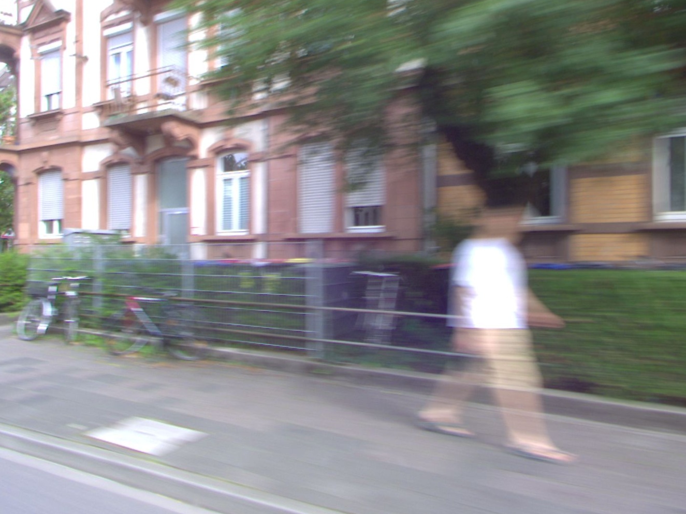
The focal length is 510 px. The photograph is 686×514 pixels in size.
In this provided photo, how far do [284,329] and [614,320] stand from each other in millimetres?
3475

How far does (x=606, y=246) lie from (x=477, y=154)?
401 cm

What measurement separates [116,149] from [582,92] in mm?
13537

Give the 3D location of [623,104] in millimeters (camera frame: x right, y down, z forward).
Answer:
(1546, -815, 2849)

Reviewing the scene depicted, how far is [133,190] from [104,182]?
1.28 m

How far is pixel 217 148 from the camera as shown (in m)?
12.6

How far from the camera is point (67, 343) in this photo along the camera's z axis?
309 inches

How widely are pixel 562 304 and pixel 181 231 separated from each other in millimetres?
10939

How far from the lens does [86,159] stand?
48.7 ft

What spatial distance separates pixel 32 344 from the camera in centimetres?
784

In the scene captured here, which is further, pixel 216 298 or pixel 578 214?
pixel 578 214

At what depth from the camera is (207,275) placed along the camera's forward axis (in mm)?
6983

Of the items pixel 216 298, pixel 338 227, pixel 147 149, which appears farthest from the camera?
pixel 147 149

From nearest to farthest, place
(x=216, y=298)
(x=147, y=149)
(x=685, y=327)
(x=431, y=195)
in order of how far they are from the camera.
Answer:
(x=685, y=327) → (x=216, y=298) → (x=431, y=195) → (x=147, y=149)

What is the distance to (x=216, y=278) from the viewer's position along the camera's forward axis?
688 cm

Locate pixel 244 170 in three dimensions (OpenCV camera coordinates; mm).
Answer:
(-2906, -2437, 14725)

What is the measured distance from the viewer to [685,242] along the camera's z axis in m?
8.23

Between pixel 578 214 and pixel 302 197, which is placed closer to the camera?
pixel 578 214

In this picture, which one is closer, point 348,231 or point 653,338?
point 653,338

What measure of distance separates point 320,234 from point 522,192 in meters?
5.95

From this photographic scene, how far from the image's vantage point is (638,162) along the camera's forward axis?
117 inches

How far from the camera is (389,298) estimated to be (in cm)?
654

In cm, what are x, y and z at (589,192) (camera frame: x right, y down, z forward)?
(422, -106, 882)
